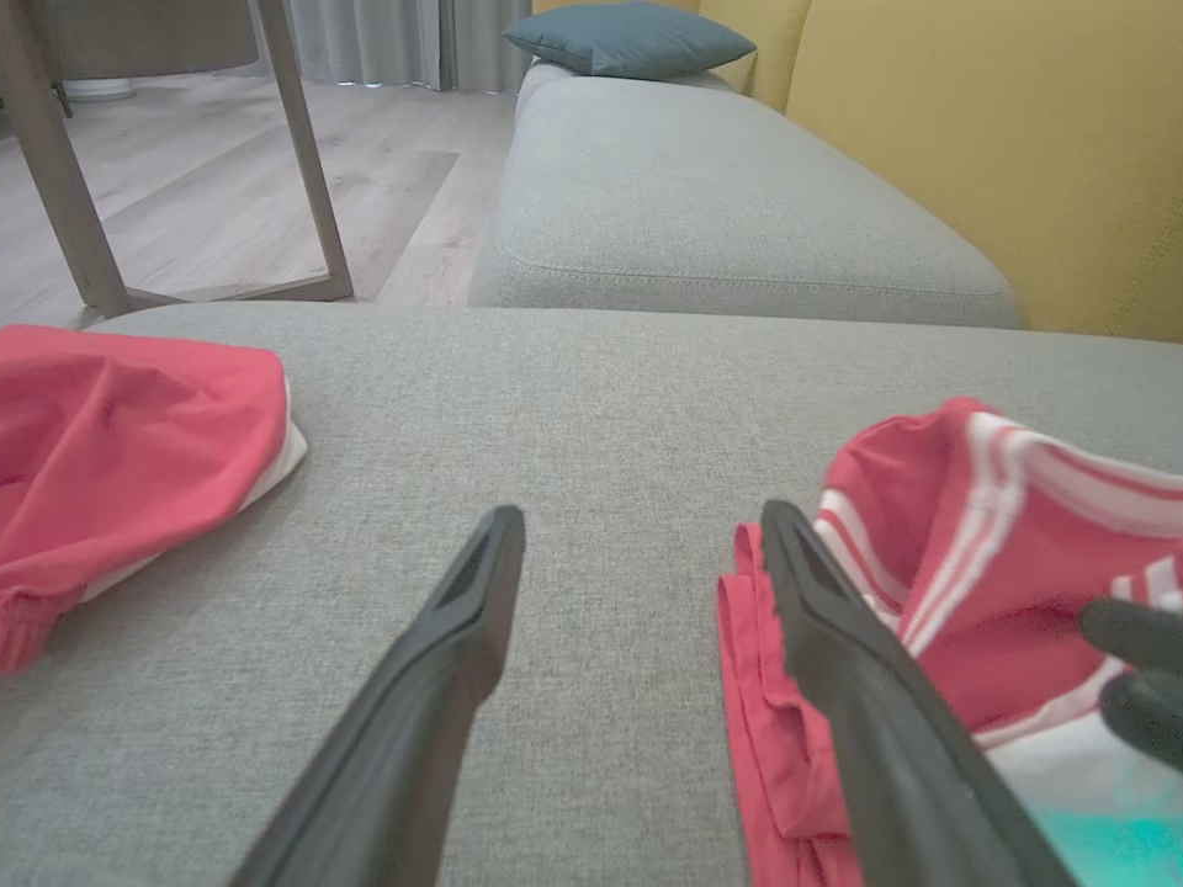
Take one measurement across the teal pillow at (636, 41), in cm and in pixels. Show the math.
True span ≈ 61.6 cm
Edge pixels: (510, 41), (749, 41)
Span in the image = 749 − 510 = 239 px
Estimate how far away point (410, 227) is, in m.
1.502
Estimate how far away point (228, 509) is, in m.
0.197
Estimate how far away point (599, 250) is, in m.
0.551
